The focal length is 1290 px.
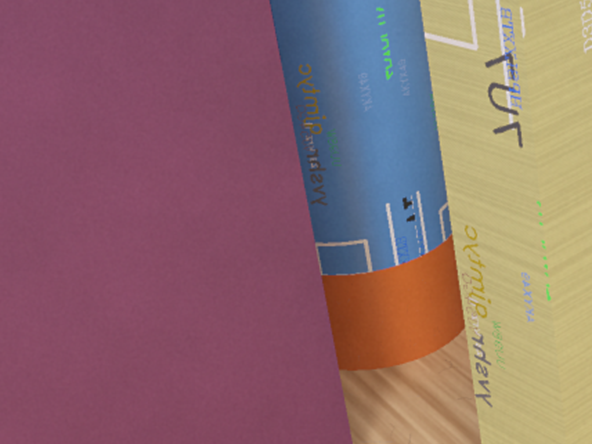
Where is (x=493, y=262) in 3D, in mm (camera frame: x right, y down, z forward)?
(53, 11, 350)

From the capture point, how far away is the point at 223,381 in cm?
39.3

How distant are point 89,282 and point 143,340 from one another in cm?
2.6

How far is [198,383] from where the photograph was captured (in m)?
0.390

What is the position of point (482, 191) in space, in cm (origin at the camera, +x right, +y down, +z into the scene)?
(4.9, -0.8, 34.2)

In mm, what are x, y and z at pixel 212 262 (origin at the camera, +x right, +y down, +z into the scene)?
(-24, 12, 377)

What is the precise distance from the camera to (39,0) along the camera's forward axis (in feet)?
1.084

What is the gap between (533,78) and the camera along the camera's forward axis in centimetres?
31.0

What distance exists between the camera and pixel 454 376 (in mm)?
459

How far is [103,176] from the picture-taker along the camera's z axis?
354mm

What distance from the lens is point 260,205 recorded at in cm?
37.7

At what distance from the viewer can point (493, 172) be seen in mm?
334

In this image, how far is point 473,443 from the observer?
0.423 metres
